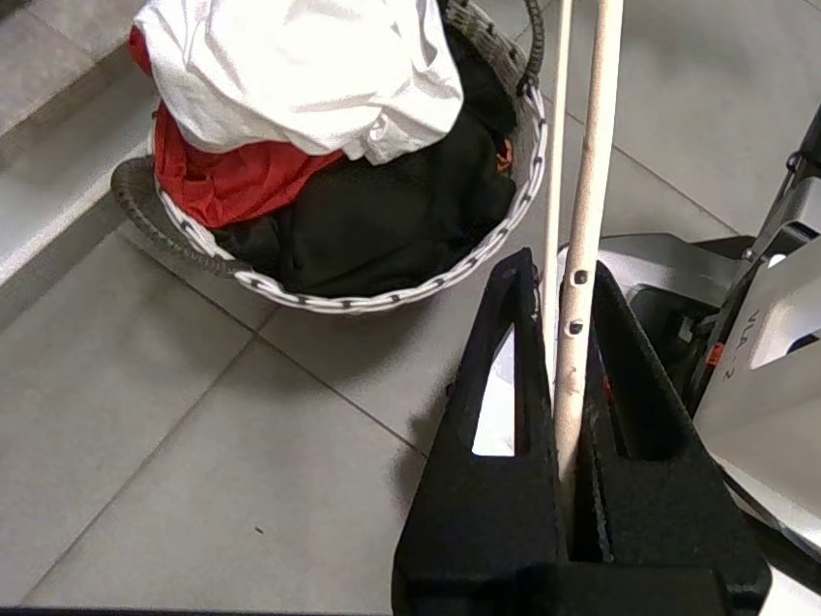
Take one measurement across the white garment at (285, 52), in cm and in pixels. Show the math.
Real size ≈ 24.2 cm
Opposite edges: (149, 52), (449, 52)
Apparent size = 449 − 149 = 300 px
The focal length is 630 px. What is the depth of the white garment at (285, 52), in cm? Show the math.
Depth = focal length × real size / apparent size = 630 × 24.2 / 300 = 50.8 cm
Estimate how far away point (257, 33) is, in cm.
47.2
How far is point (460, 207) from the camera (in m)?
0.638
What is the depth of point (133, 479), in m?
0.757
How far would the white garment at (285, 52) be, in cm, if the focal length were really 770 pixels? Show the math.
Depth = focal length × real size / apparent size = 770 × 24.2 / 300 = 62.1 cm
